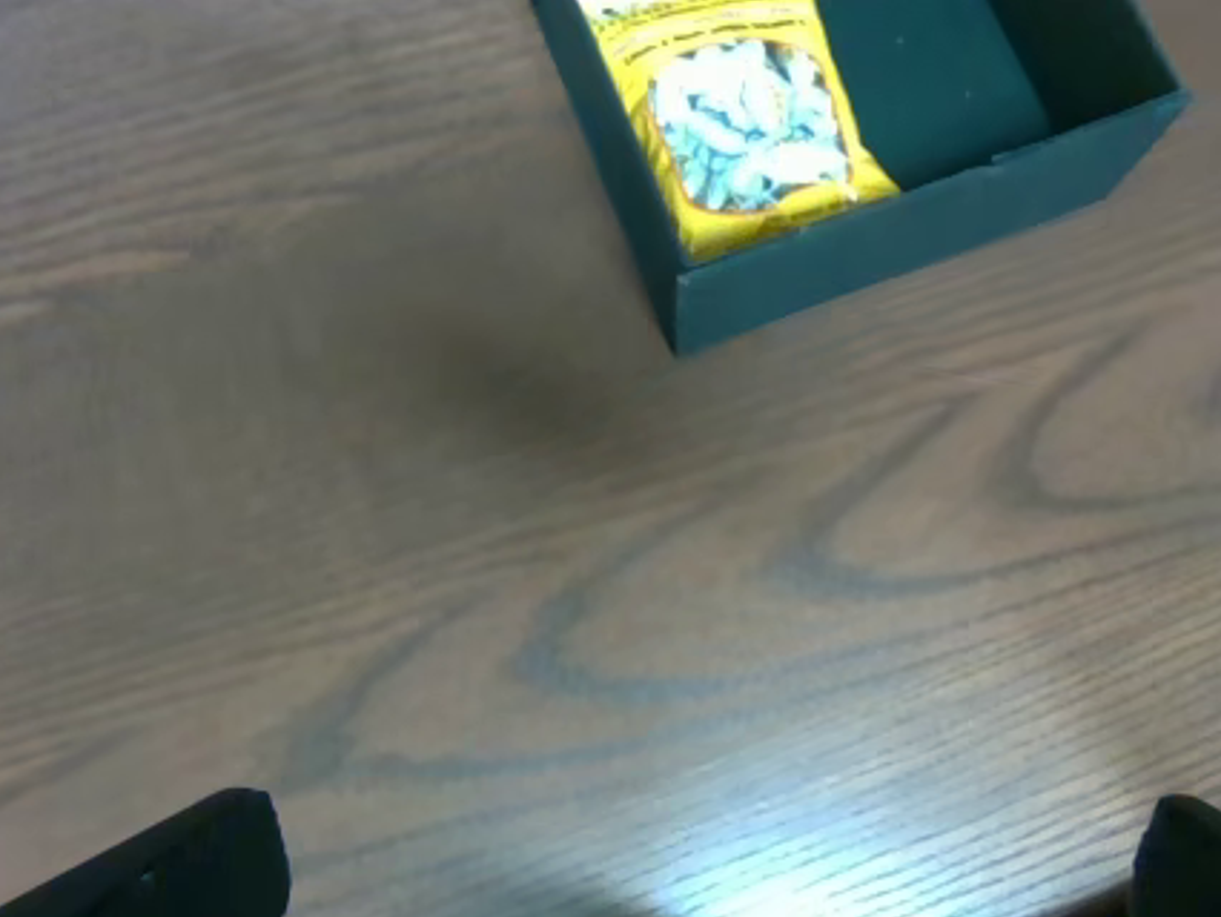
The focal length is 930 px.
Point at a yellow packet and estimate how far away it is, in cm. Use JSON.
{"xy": [715, 58], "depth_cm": 37.4}
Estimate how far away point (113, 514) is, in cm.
37.1
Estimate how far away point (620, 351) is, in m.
0.389
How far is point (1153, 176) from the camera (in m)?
0.410
